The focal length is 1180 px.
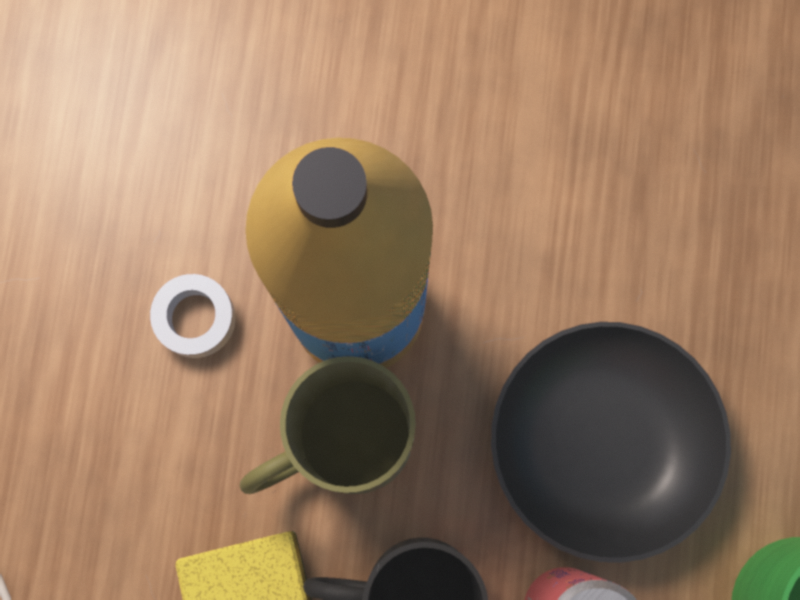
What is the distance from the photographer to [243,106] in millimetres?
805

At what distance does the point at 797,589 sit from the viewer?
746mm

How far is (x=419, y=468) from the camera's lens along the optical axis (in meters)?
0.763

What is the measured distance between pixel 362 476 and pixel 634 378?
0.615 feet

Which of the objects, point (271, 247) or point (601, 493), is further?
point (601, 493)

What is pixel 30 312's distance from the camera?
2.562 ft

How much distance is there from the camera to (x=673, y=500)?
2.449 ft

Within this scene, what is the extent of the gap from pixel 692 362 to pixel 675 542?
112 mm

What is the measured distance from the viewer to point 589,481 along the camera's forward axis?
0.757 m

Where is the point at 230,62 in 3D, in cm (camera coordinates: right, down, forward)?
(-11.7, -16.3, 81.0)

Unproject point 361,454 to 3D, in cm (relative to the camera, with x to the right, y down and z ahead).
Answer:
(-2.5, 10.0, 76.1)

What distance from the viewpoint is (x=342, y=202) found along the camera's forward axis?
1.552 ft

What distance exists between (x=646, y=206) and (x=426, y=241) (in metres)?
0.293

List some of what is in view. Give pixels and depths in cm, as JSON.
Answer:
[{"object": "bottle", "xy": [344, 248], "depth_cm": 50.4}]

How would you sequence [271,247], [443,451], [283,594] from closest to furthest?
[271,247]
[283,594]
[443,451]

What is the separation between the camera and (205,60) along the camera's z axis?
0.811 meters

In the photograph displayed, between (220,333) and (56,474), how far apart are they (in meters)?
0.140
